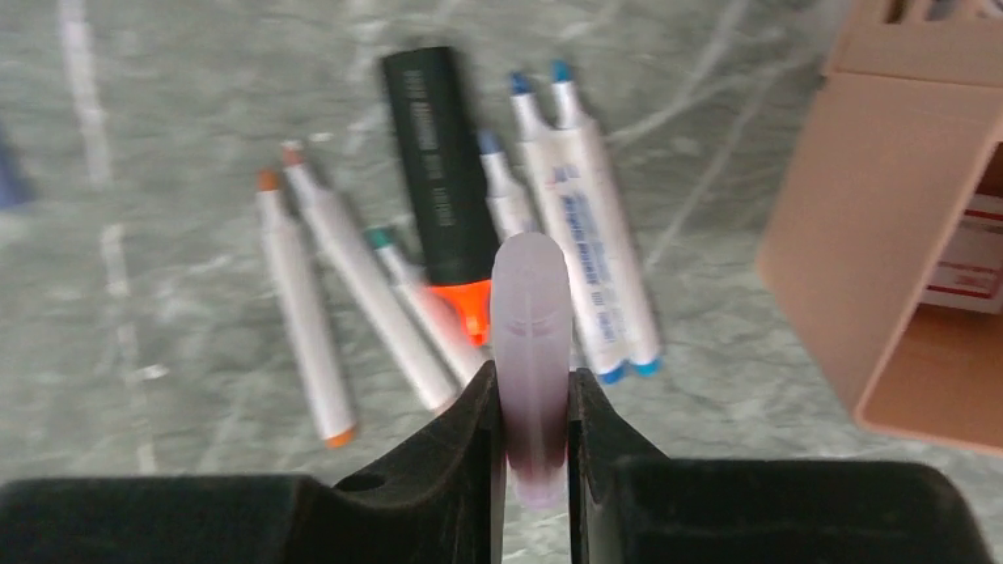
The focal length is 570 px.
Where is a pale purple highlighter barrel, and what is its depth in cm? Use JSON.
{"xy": [530, 327], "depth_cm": 12.6}
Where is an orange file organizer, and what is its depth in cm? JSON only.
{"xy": [905, 261], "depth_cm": 11.1}
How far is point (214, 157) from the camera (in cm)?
19.4
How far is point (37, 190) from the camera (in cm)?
20.3
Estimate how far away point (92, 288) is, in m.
0.22
